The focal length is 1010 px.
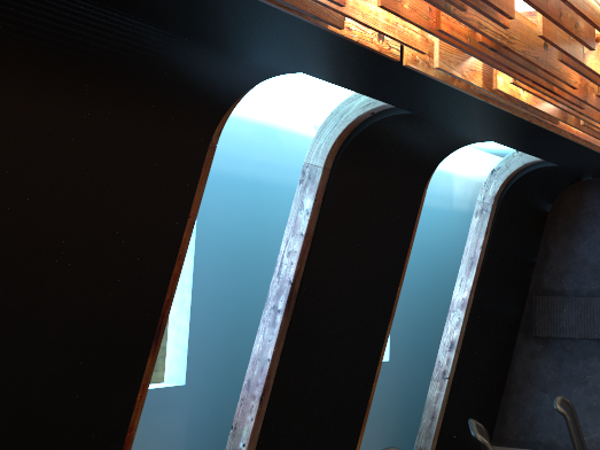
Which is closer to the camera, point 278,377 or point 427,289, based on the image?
point 278,377

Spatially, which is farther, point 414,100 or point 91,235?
point 414,100

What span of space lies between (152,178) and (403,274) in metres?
3.54

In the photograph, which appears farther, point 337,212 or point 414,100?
point 337,212

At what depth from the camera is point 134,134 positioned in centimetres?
569

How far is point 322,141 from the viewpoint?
24.4 feet

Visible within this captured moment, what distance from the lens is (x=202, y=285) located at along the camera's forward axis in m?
8.17

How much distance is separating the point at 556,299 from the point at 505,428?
5.15 feet

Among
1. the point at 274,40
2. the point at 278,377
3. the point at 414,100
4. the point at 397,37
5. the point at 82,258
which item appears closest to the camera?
the point at 397,37

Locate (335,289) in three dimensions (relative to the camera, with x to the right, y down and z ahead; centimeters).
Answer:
(28, 49, 797)

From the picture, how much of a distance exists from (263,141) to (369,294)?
63.5 inches

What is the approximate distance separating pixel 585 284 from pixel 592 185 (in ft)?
3.63

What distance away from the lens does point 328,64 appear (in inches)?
223

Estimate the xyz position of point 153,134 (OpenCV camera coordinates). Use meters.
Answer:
(-0.83, -0.51, 5.81)

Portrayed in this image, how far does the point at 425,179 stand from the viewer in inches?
342

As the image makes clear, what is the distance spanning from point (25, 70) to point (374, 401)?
6485 mm

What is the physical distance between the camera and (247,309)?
8674 mm

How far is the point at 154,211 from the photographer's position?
6011mm

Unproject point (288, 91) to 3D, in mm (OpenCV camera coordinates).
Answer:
(-111, -1207, 9154)

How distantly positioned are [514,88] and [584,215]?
19.5 ft

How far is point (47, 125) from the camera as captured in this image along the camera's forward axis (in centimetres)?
518

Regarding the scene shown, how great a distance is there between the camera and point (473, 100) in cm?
656

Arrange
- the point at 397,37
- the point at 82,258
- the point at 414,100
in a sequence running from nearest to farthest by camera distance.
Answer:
the point at 397,37, the point at 82,258, the point at 414,100
